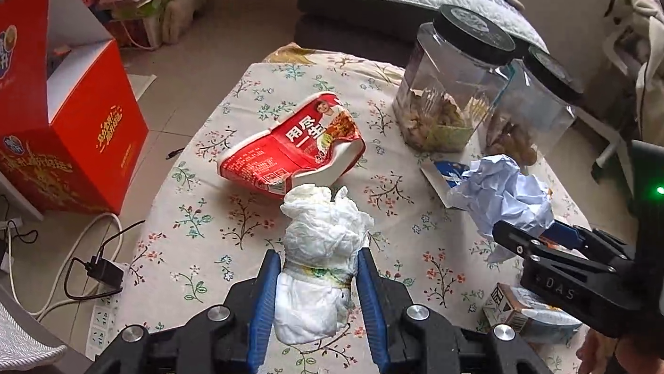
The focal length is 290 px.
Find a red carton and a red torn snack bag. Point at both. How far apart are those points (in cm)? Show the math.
Red carton: at (81, 150), depth ≈ 37.8 cm
Red torn snack bag: at (312, 146), depth ≈ 27.5 cm
Difference in the image plane ≈ 40.5 cm
Depth difference = 37.8 - 27.5 = 10.3 cm
Distance = √(difference in the image plane² + depth difference²) = √(40.5² + 10.3²) = 41.8 cm
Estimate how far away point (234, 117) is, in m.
0.34
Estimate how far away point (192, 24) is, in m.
0.97
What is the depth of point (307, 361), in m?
0.20
